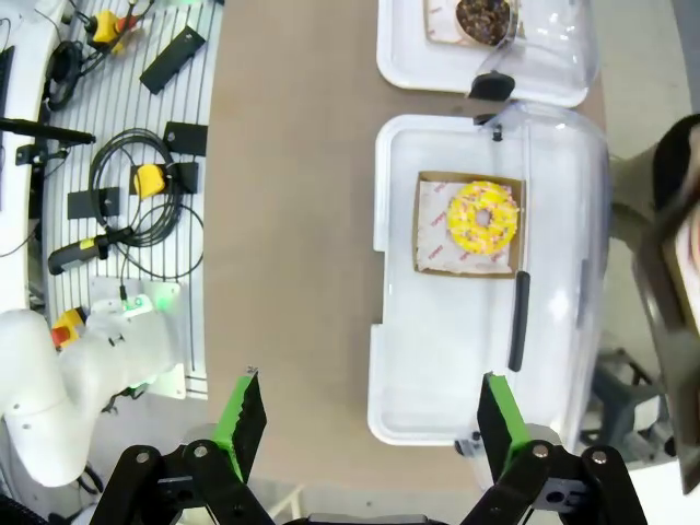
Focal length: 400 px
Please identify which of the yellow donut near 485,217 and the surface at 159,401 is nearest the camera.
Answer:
the yellow donut near 485,217
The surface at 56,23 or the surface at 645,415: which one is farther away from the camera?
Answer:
the surface at 645,415
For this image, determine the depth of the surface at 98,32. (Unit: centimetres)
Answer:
59.0cm
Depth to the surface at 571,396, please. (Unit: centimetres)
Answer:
52.1cm
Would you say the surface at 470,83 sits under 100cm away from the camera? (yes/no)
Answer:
yes
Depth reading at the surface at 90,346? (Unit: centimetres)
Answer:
51.9cm
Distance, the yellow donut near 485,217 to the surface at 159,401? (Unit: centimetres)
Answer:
163.1cm
